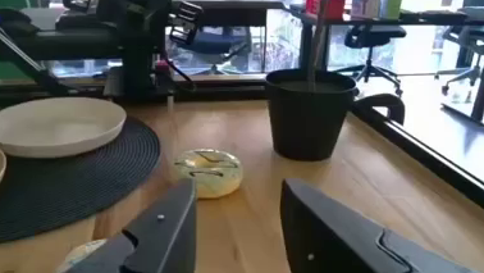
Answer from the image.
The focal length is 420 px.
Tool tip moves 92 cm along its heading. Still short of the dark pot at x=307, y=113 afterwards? No.
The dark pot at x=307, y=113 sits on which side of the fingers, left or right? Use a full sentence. In the photo, the dark pot at x=307, y=113 is found to the right of the gripper.
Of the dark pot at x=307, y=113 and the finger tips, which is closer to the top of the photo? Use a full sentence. The dark pot at x=307, y=113 is closer to the top edge than the finger tips.
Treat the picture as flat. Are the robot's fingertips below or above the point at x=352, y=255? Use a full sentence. In the picture, the robot's fingertips are above the point at x=352, y=255.
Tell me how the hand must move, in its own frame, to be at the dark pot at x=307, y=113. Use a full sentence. Using the gripper's own axes, the move from the fingertips to the dark pot at x=307, y=113 is 11.5 cm to the right, 11.2 cm down and 38.7 cm forward.
